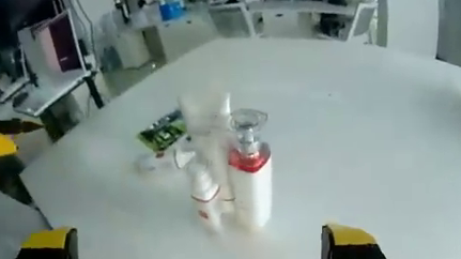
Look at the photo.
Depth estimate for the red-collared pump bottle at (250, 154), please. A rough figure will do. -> ~8 inches
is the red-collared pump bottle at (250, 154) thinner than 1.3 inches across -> no
